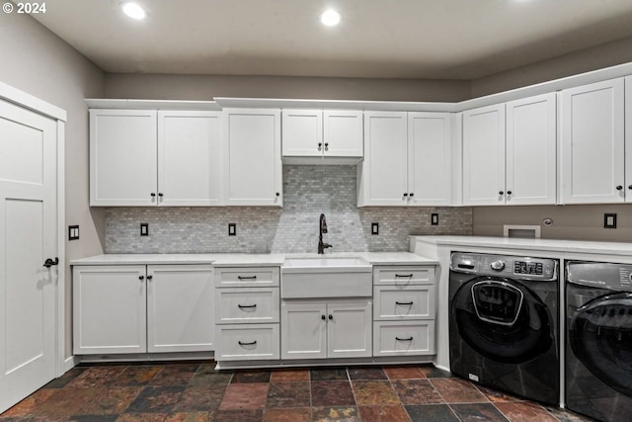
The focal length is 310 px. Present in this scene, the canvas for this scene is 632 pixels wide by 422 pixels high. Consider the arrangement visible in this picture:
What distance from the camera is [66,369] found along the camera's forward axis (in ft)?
8.13

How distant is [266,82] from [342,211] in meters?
1.47

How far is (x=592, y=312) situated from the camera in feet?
6.08

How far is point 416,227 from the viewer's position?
319cm

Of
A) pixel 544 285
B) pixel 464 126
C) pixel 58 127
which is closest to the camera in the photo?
pixel 544 285

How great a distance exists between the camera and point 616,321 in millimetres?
1772

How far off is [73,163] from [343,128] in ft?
7.48

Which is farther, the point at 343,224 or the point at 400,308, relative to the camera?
the point at 343,224

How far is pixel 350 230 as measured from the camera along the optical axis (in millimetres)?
3158

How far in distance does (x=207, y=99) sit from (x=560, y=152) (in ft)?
10.0

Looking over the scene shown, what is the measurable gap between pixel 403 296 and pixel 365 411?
90cm

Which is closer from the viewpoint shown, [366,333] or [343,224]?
[366,333]

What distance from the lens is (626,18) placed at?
2201 millimetres

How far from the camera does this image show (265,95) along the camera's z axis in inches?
121

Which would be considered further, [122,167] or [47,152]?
[122,167]

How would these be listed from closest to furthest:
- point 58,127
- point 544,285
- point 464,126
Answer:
point 544,285 → point 58,127 → point 464,126

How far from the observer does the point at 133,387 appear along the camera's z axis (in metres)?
2.25

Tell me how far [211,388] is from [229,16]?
8.57 feet

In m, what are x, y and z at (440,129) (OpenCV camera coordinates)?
(1.15, -0.74, 2.89)

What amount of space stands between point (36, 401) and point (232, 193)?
1942mm

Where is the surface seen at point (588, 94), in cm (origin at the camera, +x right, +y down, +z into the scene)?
(197, -84, 227)

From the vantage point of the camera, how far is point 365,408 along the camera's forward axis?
2.00 m

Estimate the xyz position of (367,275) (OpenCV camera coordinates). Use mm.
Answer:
(413, 511, 2504)
